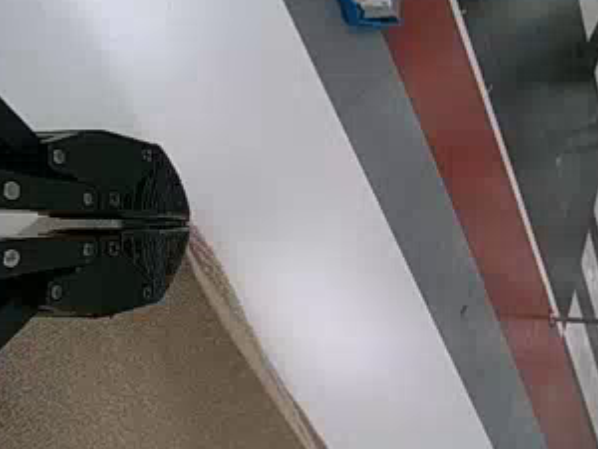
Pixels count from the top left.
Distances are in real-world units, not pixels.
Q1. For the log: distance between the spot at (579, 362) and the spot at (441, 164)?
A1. around 266.9 centimetres

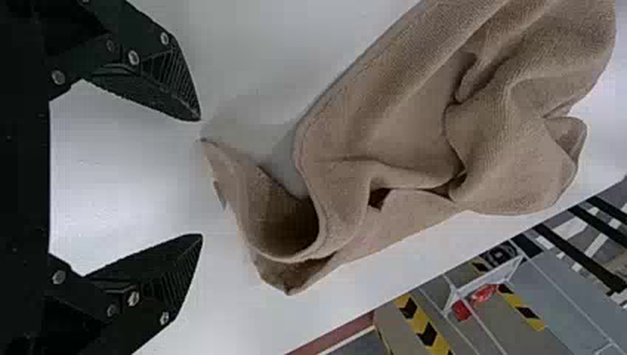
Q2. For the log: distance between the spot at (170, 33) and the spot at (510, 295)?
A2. around 254.6 centimetres

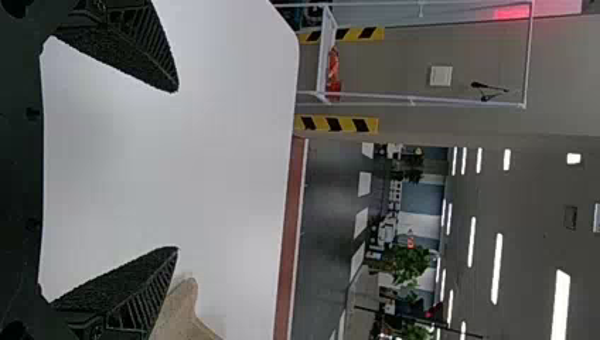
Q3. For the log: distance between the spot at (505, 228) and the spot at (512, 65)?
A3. around 464.5 centimetres

